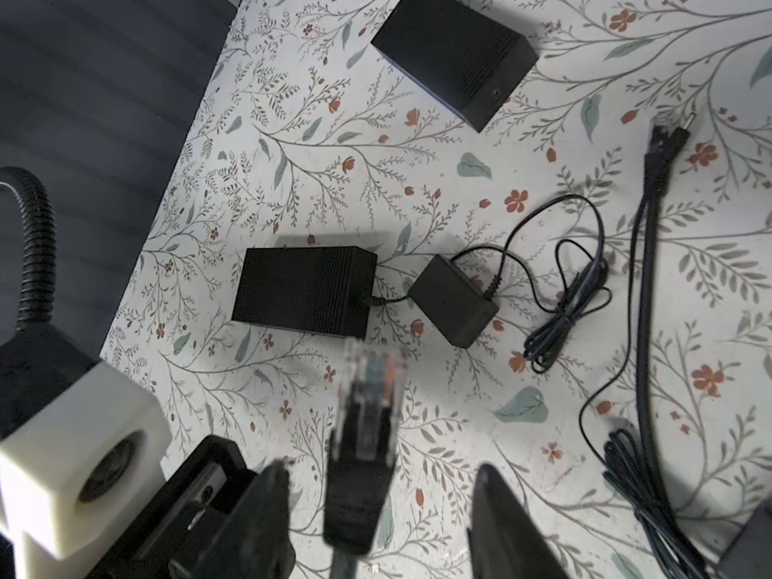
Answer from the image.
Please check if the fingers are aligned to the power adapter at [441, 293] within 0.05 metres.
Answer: no
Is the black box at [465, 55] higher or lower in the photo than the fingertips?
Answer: higher
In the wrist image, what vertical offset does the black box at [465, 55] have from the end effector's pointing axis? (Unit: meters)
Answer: up by 0.036 metres
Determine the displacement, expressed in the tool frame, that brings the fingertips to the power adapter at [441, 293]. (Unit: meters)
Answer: right by 0.044 metres, down by 0.088 metres, forward by 0.192 metres
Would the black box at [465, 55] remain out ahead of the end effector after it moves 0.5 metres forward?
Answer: no
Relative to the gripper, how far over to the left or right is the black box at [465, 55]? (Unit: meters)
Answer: right by 0.069 metres
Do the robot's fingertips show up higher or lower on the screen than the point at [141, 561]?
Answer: higher
